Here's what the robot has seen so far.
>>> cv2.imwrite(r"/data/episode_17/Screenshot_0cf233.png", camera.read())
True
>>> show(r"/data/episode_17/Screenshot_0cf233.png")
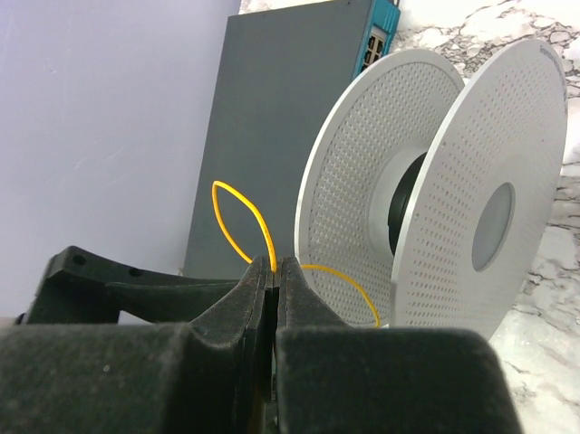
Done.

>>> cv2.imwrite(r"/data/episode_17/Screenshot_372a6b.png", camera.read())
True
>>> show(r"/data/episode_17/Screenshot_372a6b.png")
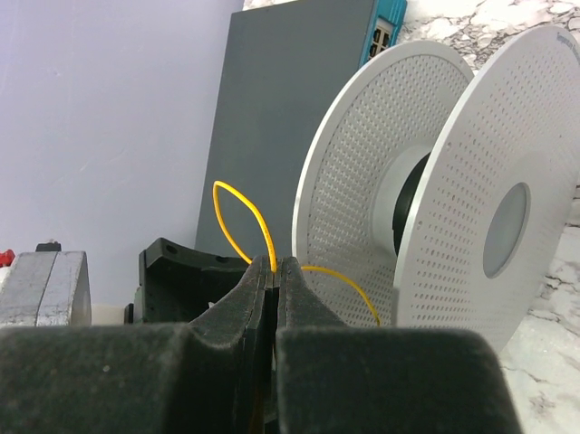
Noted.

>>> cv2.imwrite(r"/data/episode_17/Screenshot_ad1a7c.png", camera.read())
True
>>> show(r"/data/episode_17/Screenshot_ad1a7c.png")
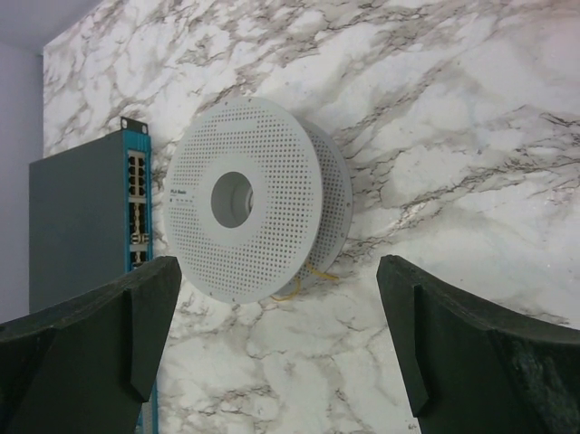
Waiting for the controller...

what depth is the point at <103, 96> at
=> Estimated at 23.4 in.
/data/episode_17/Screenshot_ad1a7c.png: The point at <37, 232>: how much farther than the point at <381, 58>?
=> It's 10.7 in deeper.
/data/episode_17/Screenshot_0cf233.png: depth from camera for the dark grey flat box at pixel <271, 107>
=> That's 18.2 in.
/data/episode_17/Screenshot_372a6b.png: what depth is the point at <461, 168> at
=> The point at <461, 168> sits about 5.4 in away.
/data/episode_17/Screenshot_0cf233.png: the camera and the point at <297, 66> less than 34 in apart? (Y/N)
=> Y
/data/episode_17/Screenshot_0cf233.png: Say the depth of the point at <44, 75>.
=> About 20.0 in from the camera.
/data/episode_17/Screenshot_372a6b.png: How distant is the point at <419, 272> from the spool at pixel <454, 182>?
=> Best guess: 1.5 in.
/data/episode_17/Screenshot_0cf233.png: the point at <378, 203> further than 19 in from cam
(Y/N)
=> N
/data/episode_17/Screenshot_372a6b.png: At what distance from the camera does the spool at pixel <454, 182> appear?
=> Roughly 5.4 in from the viewpoint.
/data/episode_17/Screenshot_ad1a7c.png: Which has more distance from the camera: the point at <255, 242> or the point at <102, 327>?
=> The point at <255, 242> is the more distant one.
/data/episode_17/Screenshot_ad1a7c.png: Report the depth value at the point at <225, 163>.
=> Roughly 13.8 in.
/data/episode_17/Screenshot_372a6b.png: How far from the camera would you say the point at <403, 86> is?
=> About 7.8 in from the camera.
